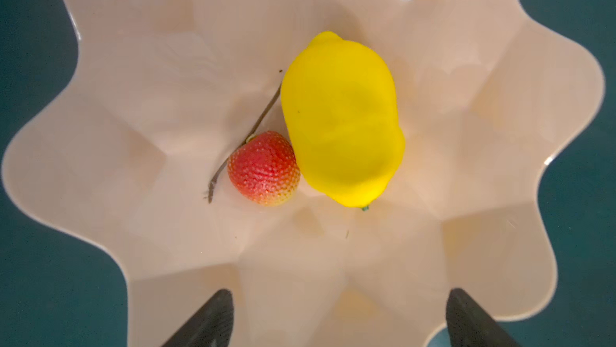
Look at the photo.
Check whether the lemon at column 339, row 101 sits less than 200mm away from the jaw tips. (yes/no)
Yes
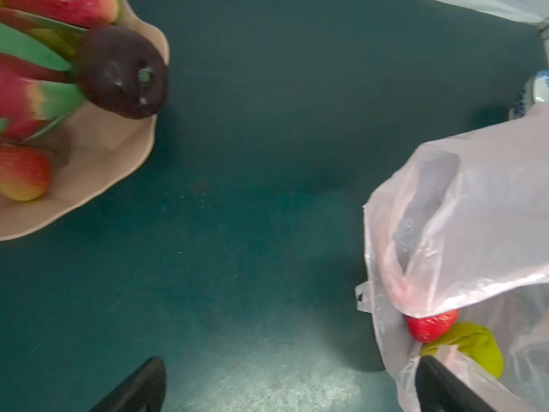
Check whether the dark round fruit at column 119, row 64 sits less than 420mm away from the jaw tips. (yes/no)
Yes
